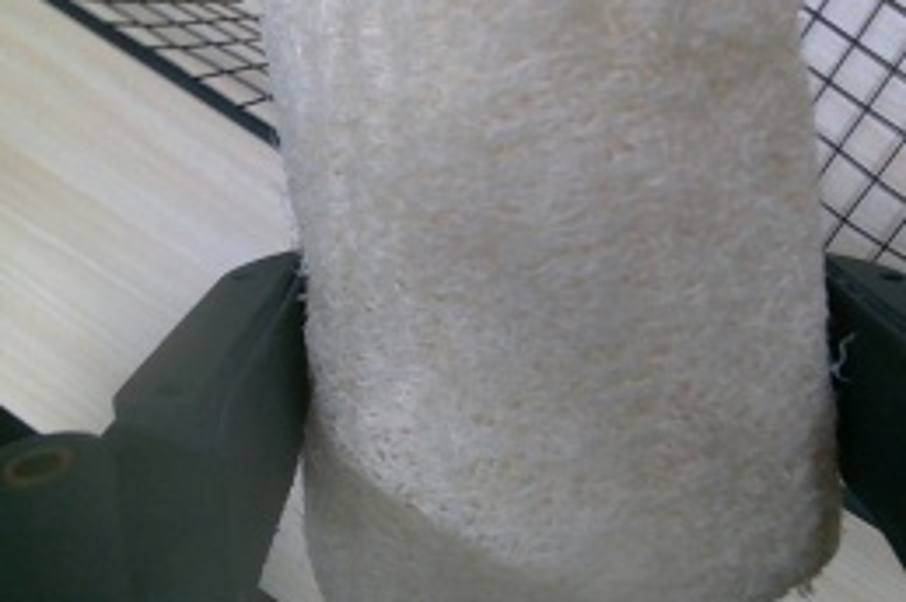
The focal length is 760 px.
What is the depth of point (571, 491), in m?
0.077
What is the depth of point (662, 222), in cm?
7.2
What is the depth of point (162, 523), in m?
0.067
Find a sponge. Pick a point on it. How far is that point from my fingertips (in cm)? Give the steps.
Where the fingertips would meet: at (548, 299), depth ≈ 11.2 cm
Sponge: at (547, 117), depth ≈ 7.0 cm
Ahead = object depth - fingertip depth = 7.0 - 11.2 = -4.2 cm
Right of the fingertips ≈ -0.3 cm
Down from the fingertips ≈ -1.9 cm
Total distance = √(ahead² + right² + down²) = √((-4.2)² + (-0.3)² + (-1.9)²) = 4.6 cm
